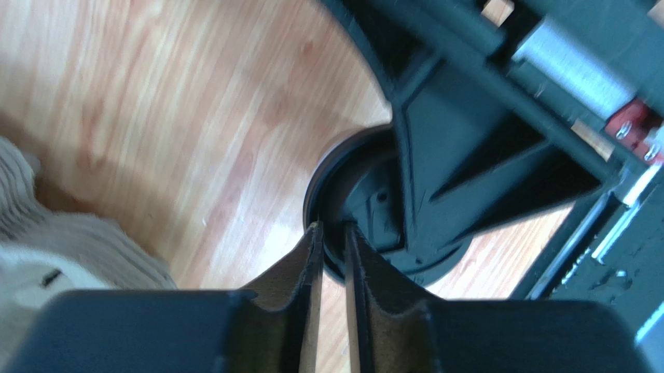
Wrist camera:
| distance camera to the spot at <169, 184> | 0.240 metres |
| estimated depth of the spot at <29, 235> | 0.169 metres |
| nearer to lens (the spot at <398, 300> / the spot at <612, 284>) | the spot at <398, 300> |
| the spot at <381, 104> distance from lens | 0.242 metres |
| the spot at <633, 188> observed depth | 0.294 metres |
| the spot at <340, 354> depth from viewpoint | 0.309 metres |
